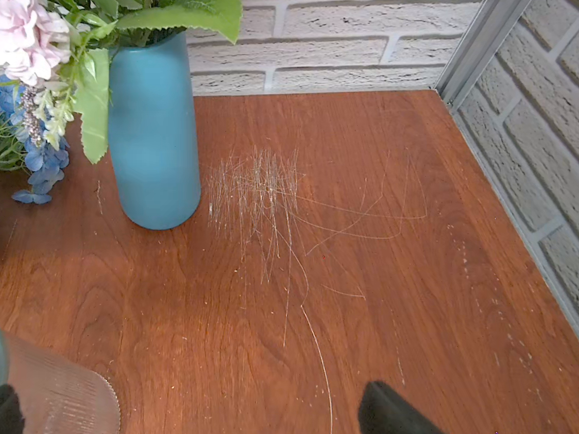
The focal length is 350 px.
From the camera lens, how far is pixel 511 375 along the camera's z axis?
1.284 feet

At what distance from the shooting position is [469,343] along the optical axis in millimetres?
399

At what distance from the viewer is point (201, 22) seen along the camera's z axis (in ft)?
0.524

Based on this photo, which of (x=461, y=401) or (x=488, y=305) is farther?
(x=488, y=305)

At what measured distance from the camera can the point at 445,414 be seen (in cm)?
35.9

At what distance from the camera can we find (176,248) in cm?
38.2

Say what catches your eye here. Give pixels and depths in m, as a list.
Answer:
- blue vase (153, 133): 0.275 m

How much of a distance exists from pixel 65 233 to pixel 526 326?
492 millimetres

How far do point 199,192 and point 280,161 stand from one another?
13.2 cm

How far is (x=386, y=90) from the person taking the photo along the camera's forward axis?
2.071 feet

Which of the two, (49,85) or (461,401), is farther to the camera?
(461,401)

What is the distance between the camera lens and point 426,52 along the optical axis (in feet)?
1.950

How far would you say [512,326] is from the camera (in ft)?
1.372

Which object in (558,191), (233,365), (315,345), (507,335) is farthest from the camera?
(558,191)

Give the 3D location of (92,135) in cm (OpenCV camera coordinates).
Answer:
(-10.6, -4.2, 16.8)

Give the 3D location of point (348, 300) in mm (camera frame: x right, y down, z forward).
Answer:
(55, 81, 395)

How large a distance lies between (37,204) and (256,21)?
1.246ft

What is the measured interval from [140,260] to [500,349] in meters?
0.363
